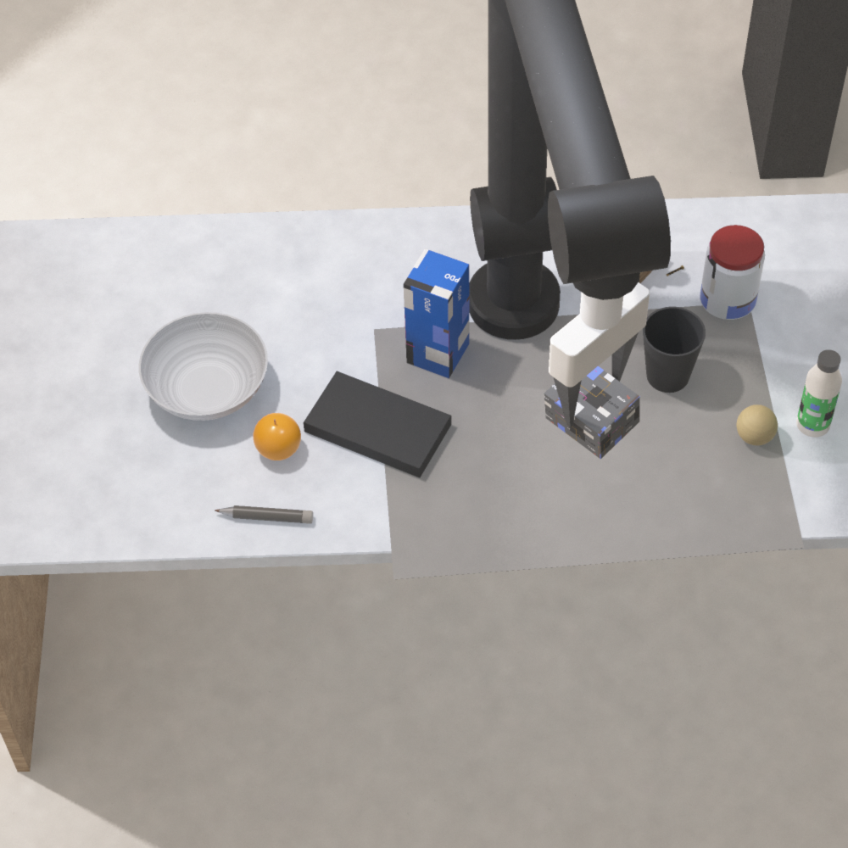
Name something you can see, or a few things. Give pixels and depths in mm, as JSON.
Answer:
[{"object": "cup", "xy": [672, 347], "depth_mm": 2784}]

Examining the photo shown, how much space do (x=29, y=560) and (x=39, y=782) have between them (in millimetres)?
627

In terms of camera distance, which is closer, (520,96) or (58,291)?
(520,96)

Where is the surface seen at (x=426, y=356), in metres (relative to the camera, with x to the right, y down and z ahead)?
(0.003, -0.096, 2.775)

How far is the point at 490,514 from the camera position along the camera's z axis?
2658mm

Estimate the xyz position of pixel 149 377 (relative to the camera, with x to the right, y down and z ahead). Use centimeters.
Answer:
(-38.9, -6.6, 276.0)

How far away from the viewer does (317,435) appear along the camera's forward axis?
2.733 metres

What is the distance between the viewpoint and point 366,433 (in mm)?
2711

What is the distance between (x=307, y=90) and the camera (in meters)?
3.998

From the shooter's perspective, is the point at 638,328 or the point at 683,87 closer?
the point at 638,328

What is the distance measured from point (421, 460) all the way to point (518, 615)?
2.206 ft

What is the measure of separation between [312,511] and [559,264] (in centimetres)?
67.2

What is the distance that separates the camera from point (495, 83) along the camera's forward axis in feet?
8.130

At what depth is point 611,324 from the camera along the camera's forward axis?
2.203 metres

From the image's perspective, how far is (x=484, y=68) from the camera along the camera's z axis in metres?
4.025

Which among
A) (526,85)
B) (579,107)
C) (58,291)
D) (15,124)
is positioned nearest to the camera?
(579,107)

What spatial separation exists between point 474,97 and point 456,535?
5.152 feet

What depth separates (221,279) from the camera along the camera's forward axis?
9.541ft
